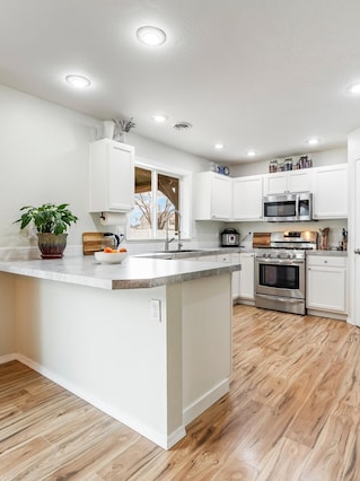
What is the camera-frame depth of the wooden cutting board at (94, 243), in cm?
330.7
